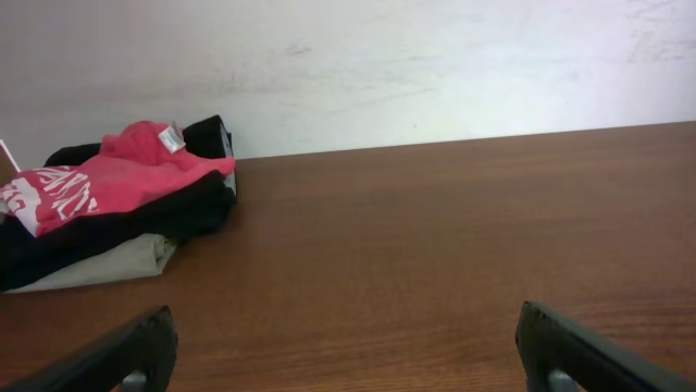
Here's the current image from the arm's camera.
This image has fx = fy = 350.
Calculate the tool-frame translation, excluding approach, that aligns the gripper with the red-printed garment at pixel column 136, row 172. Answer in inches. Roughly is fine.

10 inches to the left, 3 inches down

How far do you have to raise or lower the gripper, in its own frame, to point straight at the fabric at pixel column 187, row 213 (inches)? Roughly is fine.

5 inches down

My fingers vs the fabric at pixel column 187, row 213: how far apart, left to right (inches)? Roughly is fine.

7 inches to the left

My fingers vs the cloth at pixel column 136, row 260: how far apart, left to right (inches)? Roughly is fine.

9 inches to the left

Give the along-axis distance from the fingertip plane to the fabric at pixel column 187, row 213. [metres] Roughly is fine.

About 0.28 metres

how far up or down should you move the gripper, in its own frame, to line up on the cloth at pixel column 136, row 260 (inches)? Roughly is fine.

6 inches down

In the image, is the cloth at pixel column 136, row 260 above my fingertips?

Yes

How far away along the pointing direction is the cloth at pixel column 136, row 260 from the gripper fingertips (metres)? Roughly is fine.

About 0.23 metres

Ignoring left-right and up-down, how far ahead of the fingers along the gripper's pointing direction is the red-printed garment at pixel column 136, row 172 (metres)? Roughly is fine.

About 0.32 metres

